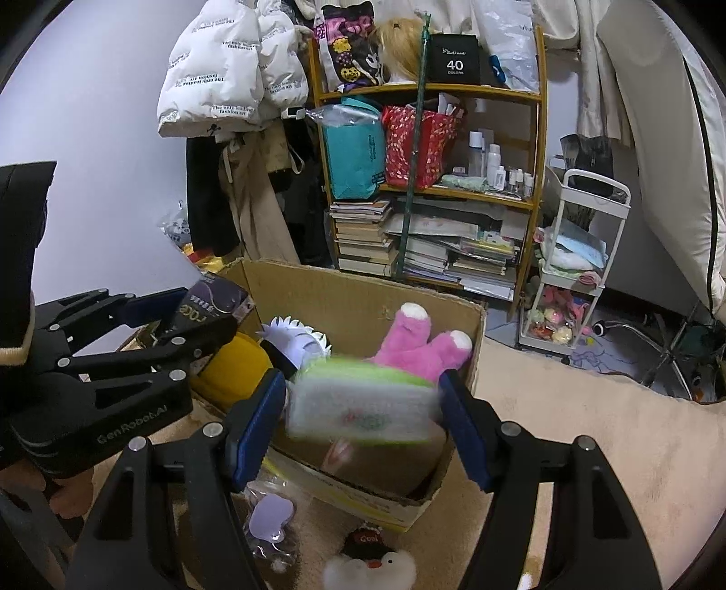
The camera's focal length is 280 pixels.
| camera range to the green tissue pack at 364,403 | 102 millimetres |
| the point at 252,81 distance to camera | 514 millimetres |
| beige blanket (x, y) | 591,409 |
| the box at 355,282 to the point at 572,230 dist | 762 millimetres |
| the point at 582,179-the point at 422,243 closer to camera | the point at 582,179 |
